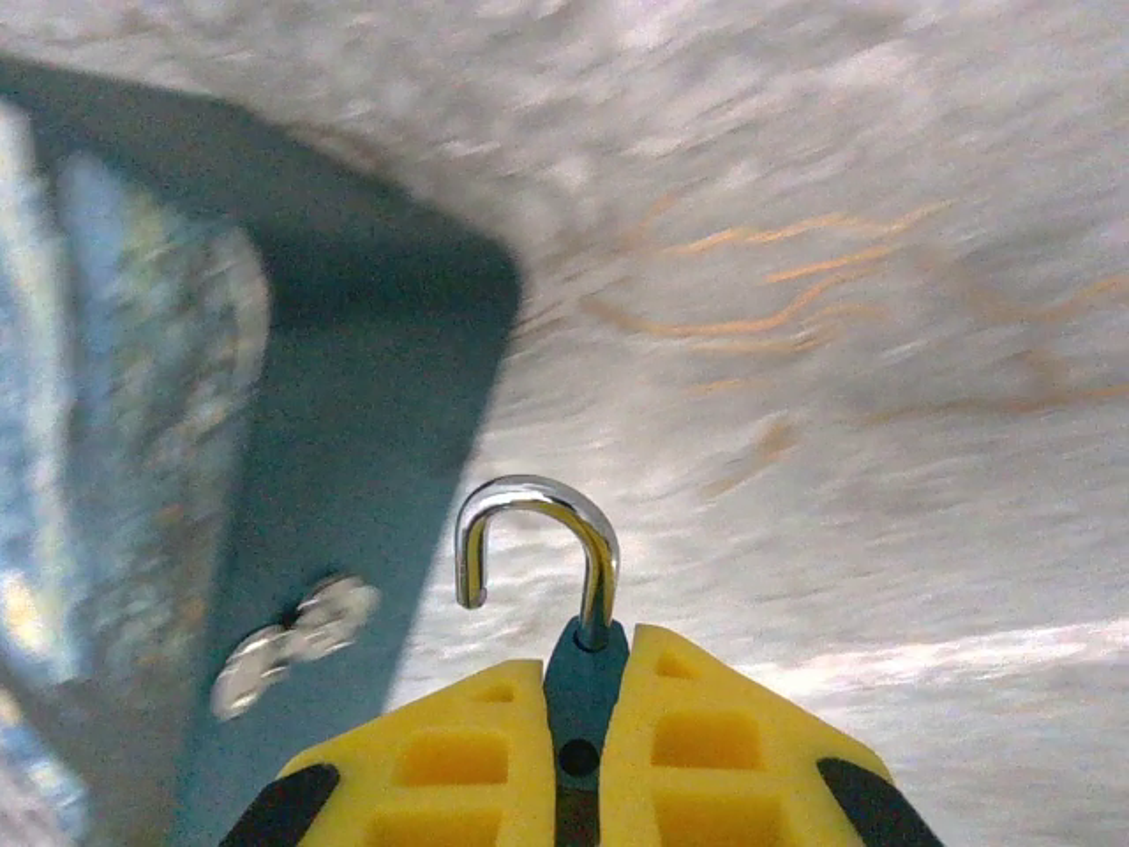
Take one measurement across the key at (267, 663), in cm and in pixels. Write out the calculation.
Real size: about 4.0 cm
Opposite edges: (212, 705), (369, 586)
Apparent size = sqrt((369 - 212)^2 + (705 - 586)^2) = 197 px
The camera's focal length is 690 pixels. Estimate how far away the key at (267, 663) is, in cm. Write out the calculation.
Distance = focal length * real size / apparent size = 690 * 4.0 / 197 = 14.0 cm
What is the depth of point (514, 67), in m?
0.15
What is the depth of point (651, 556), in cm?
15.9
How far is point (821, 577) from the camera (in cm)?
14.0
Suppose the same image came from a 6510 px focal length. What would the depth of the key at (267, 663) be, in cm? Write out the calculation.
Distance = focal length * real size / apparent size = 6510 * 4.0 / 197 = 132.2 cm
